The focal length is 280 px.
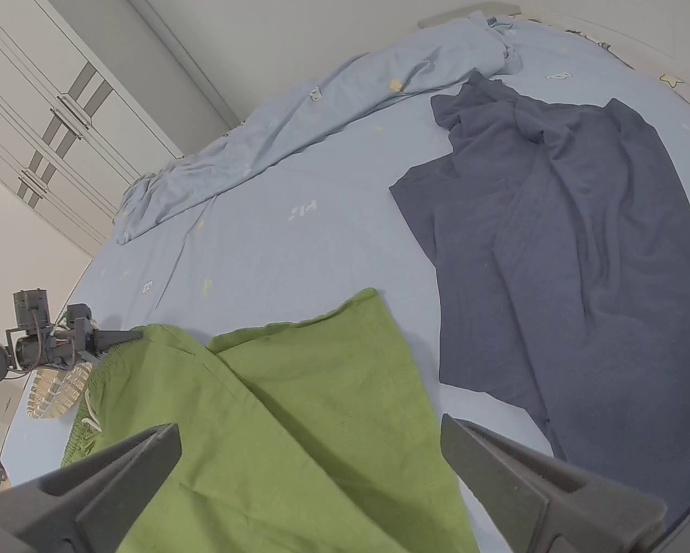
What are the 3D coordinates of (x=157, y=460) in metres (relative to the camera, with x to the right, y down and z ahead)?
(-0.052, 0.053, 0.060)

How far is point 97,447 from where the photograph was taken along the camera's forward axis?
26.5 centimetres

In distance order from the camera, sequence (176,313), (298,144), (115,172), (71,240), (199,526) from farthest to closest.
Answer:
(71,240) > (115,172) > (298,144) > (176,313) > (199,526)

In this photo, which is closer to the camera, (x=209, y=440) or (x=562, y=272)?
(x=562, y=272)

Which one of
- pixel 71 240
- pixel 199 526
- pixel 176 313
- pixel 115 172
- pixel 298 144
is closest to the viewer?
pixel 199 526

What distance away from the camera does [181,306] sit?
42.8 centimetres

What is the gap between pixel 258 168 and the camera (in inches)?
24.19

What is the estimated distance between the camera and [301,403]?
8.81 inches

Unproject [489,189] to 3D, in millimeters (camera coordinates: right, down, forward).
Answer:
(159, -94, 291)

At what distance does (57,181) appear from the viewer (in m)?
1.19

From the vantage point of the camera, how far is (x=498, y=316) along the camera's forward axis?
216 millimetres

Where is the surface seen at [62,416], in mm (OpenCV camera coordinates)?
(-619, 314, 393)

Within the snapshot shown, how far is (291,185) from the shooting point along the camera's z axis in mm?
511

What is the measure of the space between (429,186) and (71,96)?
1.64m

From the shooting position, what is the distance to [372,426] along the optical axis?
203 millimetres

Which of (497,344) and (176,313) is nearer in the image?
(497,344)

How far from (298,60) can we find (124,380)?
159.8 cm

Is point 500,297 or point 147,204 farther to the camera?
point 147,204

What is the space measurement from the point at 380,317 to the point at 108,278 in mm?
928

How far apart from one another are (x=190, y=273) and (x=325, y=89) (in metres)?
0.52

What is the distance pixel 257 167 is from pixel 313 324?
482mm

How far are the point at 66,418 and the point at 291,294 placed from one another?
1.947ft

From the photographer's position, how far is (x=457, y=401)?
19.9cm
